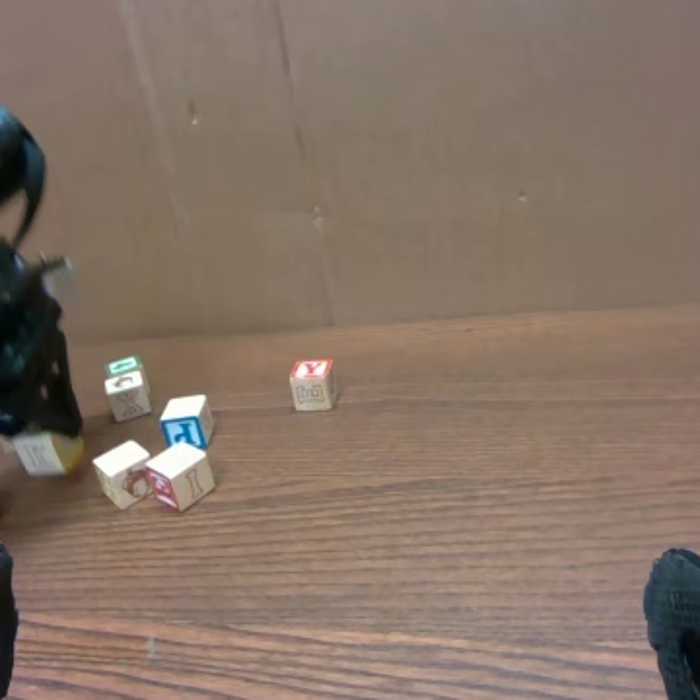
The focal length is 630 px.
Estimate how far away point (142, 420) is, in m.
0.540
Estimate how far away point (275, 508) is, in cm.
40.6
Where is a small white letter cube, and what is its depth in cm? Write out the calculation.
Position in the image: (121, 465)
Endpoints: (114, 450), (140, 498)
Size in the image = √((140 − 114)² + (498 − 450)²) = 55 px
Real size ≈ 3.7 cm
Distance = focal length × real size / size in the image = 630 × 3.7 / 55 = 42.4 cm
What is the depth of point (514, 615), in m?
0.304
